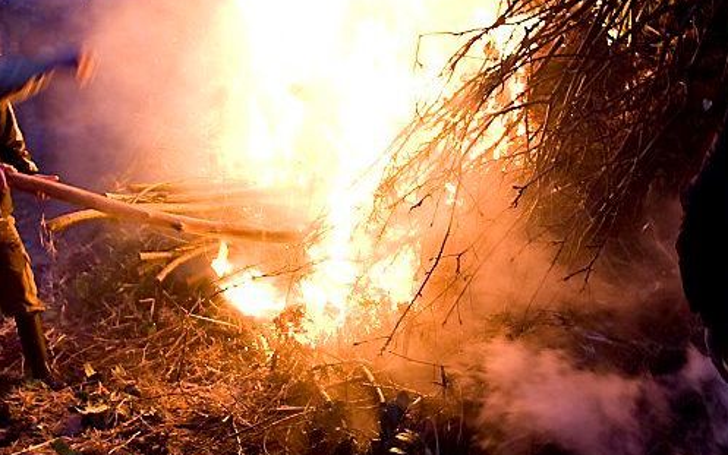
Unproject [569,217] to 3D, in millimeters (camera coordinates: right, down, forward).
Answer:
(1089, -58, 5738)

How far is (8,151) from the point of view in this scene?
6276 mm

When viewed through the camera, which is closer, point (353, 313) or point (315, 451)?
point (315, 451)

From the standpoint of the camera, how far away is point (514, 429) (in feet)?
15.8

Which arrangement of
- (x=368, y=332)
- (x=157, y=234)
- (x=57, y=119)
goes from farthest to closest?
(x=57, y=119)
(x=157, y=234)
(x=368, y=332)

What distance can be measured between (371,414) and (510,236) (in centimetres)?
153

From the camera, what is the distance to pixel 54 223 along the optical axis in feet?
19.8

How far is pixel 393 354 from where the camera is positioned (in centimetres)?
578

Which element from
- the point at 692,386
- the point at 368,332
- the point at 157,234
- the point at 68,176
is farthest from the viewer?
the point at 68,176

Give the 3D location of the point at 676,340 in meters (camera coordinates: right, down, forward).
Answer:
(1.51, 0.55, 5.33)

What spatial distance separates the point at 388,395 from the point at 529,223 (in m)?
1.34

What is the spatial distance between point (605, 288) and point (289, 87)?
2.57m

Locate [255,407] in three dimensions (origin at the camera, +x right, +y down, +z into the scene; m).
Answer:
(-0.59, 0.98, 5.68)

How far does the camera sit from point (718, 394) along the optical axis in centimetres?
485

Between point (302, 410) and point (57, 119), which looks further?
point (57, 119)

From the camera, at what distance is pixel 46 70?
4173 mm

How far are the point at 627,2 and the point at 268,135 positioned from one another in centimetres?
343

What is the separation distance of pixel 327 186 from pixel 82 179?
7.25 meters

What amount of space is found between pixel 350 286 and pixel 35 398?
1.98 metres

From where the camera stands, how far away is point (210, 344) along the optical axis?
6670mm

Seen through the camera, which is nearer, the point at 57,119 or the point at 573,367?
the point at 573,367

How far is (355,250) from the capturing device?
6.23m

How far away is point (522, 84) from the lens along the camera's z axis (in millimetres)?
6299
